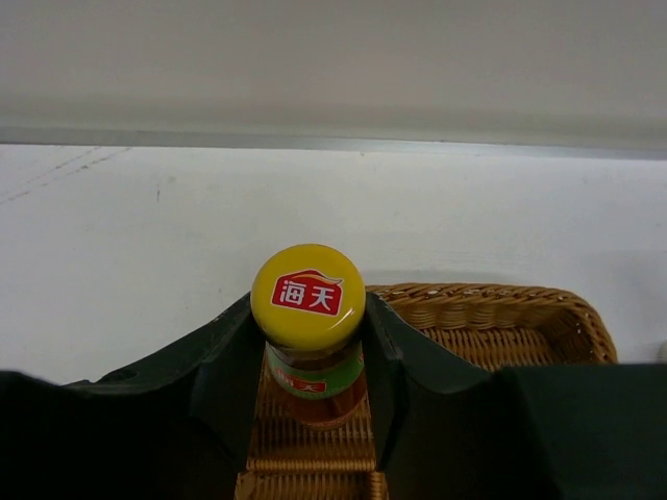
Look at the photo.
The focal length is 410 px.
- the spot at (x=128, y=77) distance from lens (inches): 16.8
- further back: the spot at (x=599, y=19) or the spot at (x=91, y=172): spot at (x=91, y=172)
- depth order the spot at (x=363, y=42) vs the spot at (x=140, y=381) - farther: spot at (x=363, y=42)
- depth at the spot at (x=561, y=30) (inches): 14.0
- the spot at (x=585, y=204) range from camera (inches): 17.1
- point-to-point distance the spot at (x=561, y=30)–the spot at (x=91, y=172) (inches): 19.3
